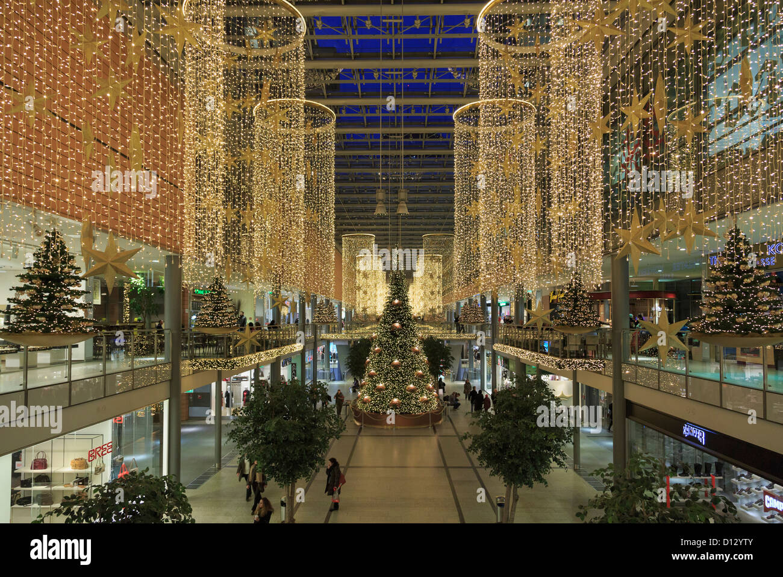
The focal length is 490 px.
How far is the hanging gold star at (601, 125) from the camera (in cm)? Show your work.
Edge pixels: (600, 115), (600, 142)
Actual span ≈ 32.8 cm
Span in pixels = 142 - 115 = 27 px
Distance = focal length * actual span / span in pixels = 490 * 32.8 / 27 = 595.3 cm
